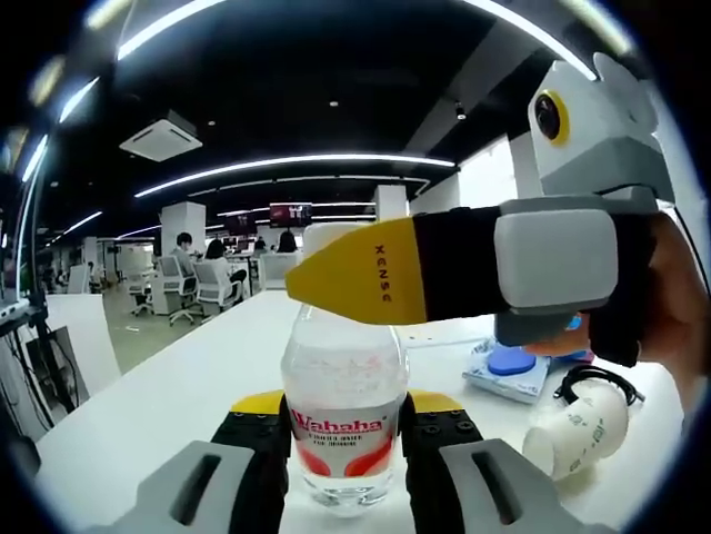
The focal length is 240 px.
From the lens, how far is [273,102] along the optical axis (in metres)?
2.391

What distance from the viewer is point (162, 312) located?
3.209 meters

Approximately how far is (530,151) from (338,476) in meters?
3.647

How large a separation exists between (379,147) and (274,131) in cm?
196.6

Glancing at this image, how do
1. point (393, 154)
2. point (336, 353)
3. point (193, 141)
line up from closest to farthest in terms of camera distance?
point (336, 353) → point (193, 141) → point (393, 154)

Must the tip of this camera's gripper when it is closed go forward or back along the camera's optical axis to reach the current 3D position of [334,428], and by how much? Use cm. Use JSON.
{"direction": "back", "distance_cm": 4.4}

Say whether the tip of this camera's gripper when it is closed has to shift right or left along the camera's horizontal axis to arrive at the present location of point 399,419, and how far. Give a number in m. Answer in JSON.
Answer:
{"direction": "right", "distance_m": 0.023}

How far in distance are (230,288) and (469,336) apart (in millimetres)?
3536

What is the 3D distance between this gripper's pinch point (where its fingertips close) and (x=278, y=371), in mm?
243

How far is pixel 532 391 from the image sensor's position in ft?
0.624

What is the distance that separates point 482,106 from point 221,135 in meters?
4.060

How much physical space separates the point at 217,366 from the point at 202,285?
3.449 m

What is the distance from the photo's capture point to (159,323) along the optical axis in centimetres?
291.6

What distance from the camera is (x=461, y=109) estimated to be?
2.393m

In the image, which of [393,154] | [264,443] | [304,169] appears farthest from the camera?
[304,169]

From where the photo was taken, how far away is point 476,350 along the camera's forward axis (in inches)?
13.25

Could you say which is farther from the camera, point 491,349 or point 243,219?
point 243,219

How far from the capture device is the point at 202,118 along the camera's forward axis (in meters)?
2.282

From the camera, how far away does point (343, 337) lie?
0.088 m

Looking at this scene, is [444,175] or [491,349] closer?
[491,349]

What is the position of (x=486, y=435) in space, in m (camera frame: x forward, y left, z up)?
(0.167, -0.131, -0.152)

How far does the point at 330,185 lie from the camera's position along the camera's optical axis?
5.719 meters

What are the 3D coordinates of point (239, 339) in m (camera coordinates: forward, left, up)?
(0.439, 0.237, -0.122)

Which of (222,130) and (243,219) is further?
(243,219)

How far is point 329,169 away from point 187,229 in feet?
12.125

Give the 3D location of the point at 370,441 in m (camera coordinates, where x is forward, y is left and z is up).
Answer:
(0.081, -0.007, -0.066)

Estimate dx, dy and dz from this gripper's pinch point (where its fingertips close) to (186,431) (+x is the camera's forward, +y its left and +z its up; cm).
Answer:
(3.9, 17.5, -10.9)
